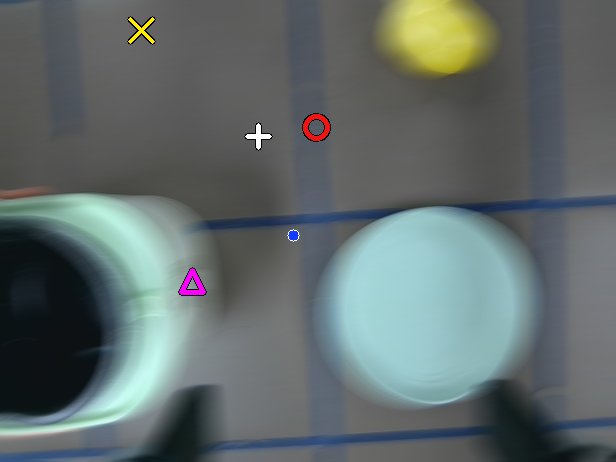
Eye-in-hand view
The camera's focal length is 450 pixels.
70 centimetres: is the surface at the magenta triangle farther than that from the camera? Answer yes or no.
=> no
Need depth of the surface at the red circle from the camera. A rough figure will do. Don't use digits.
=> forty-six centimetres
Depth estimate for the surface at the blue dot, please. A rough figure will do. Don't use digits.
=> forty-seven centimetres
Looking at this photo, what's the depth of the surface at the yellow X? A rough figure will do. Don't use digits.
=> forty-five centimetres
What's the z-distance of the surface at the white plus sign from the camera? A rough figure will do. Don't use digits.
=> forty-six centimetres
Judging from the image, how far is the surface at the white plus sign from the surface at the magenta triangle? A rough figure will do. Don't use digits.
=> seventeen centimetres
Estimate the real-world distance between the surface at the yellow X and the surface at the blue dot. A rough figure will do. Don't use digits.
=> twenty-six centimetres
